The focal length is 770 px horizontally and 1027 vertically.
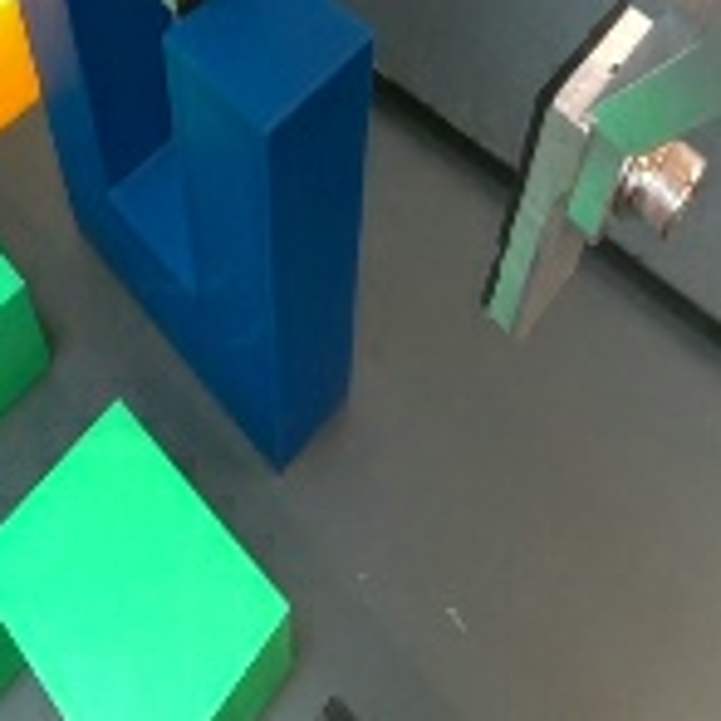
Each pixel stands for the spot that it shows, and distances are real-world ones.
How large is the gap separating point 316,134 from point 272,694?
104mm

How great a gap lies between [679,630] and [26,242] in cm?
21.3

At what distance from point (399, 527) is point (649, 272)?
104 mm

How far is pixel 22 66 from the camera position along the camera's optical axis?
0.863 ft

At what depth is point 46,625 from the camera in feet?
0.546

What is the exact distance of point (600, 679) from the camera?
0.660ft

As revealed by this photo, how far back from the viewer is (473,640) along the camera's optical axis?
20.3 cm

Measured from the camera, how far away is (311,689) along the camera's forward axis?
0.195m

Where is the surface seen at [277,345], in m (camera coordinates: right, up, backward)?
(-0.020, 0.003, -0.179)

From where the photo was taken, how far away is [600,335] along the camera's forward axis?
246 mm

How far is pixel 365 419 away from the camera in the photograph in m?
0.228

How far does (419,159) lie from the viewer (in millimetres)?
273

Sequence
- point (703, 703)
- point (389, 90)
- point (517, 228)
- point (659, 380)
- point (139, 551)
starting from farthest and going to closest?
point (389, 90), point (659, 380), point (703, 703), point (139, 551), point (517, 228)

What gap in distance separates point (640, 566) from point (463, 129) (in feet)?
0.395

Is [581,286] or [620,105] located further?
[581,286]

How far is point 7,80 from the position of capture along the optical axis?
261 millimetres

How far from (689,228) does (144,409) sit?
17.0 cm

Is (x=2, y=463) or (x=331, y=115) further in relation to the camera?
(x=2, y=463)

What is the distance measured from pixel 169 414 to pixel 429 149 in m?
0.118

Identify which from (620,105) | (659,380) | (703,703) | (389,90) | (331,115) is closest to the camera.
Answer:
(620,105)

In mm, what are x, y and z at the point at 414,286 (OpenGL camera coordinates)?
(17, 18, -249)

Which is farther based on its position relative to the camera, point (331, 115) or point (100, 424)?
point (100, 424)

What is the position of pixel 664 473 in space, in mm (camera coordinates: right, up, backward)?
(86, -23, -227)
